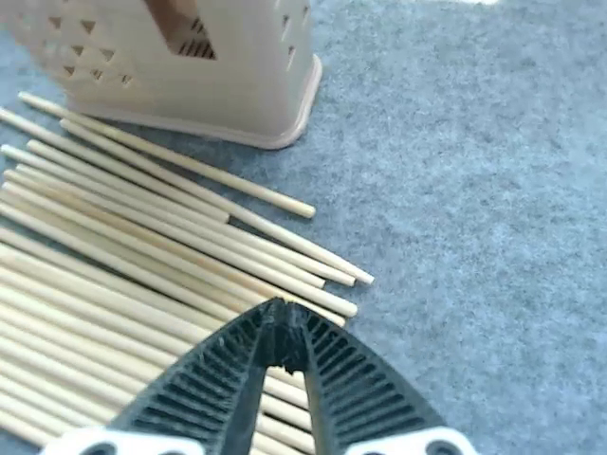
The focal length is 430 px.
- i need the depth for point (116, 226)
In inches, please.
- 8.1 in.
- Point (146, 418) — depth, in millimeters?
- 81 mm.
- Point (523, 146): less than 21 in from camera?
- Yes.
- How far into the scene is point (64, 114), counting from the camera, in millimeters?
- 239 mm.
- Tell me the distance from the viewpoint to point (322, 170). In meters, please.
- 0.217 m.
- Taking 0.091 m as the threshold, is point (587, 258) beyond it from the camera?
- Yes.
